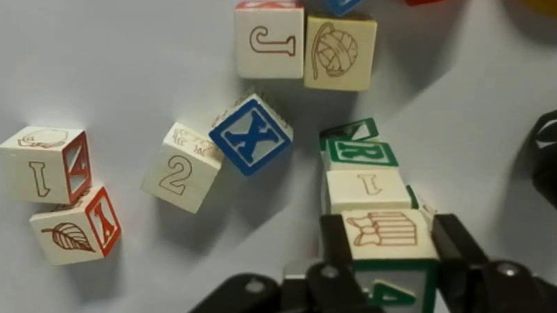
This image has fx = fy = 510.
<question>Q: distance between the pale-wood cube located at (390, 249) and the point at (78, 47)? In centimetres, please. Format: JSON</question>
<answer>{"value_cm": 18.8}</answer>
<question>How far apart are the point at (366, 195) and the point at (162, 66) in real space, point to point? In centimetres, please. Format: JSON</question>
<answer>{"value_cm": 13.0}</answer>
<question>What's the range from the camera to the pale-wood cube located at (390, 249)? In centimetres, please. Format: JSON</question>
<answer>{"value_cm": 15.8}</answer>
<question>Depth of the point at (366, 195) from the viewer? In centimetres, please. Format: JSON</question>
<answer>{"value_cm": 19.0}</answer>
<question>Calculate the distance from the point at (109, 238) to the point at (232, 287). In centimetres, please. Format: JSON</question>
<answer>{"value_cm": 18.3}</answer>
<question>What's the z-distance of the point at (529, 99) from the camera? In centimetres, please. Format: JSON</question>
<answer>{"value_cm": 26.1}</answer>
